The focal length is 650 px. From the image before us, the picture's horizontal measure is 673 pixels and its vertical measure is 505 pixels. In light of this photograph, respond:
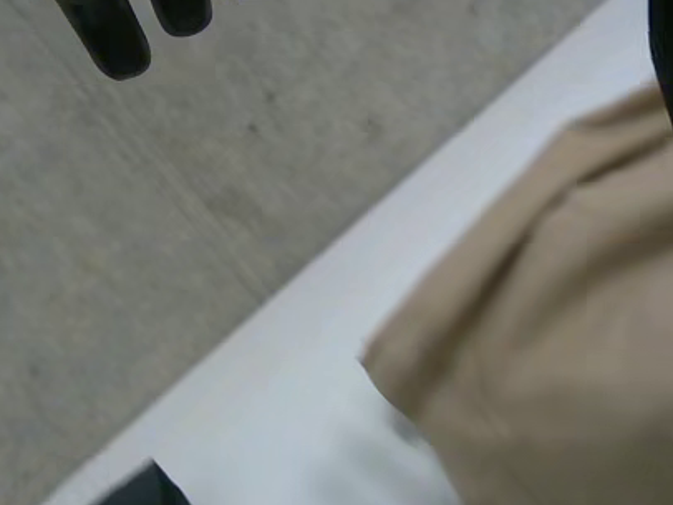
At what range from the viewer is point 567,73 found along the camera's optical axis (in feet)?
2.230

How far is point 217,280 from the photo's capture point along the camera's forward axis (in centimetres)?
67.9

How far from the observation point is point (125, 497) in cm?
38.1

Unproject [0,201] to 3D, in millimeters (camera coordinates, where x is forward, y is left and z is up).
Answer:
(598, 300, 47)

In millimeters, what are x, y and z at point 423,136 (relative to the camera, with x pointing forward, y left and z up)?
(756, -103, 137)

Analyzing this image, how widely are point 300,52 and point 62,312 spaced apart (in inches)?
13.92

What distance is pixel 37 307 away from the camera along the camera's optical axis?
61.7cm

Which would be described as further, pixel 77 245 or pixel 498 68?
pixel 498 68

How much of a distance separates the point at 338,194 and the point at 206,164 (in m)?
0.148

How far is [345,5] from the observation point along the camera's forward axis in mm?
708

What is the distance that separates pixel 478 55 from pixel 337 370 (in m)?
0.486

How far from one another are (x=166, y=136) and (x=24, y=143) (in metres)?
0.126

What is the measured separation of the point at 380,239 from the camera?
0.629 meters

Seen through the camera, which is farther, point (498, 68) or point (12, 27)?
point (498, 68)

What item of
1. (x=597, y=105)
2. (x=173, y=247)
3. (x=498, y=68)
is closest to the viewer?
(x=597, y=105)

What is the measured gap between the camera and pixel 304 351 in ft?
1.711

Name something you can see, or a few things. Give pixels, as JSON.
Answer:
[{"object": "tan cloth", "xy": [640, 384]}]

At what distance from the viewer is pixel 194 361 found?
67.5 centimetres
